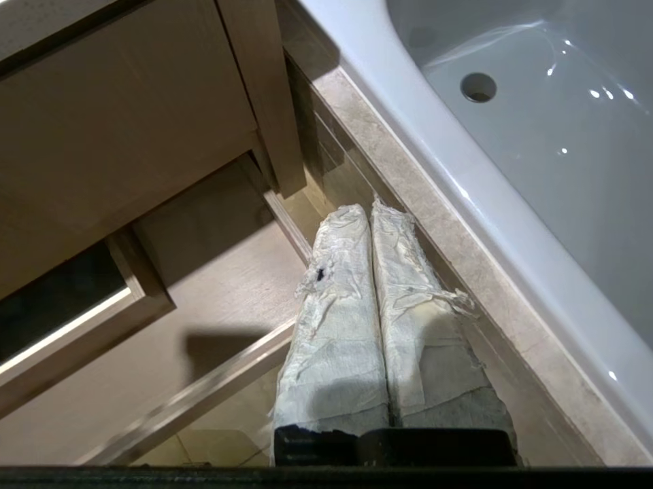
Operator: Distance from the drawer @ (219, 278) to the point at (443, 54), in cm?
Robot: 68.2 centimeters
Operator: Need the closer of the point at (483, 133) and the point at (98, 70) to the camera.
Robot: the point at (98, 70)
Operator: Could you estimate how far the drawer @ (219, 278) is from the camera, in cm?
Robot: 83.9 centimeters
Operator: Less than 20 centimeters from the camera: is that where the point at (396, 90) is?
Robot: no
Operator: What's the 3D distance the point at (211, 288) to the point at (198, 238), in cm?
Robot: 10.5 centimeters
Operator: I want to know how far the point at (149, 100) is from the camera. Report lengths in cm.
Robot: 48.0 centimeters
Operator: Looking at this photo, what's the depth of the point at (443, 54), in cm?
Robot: 95.4 centimeters
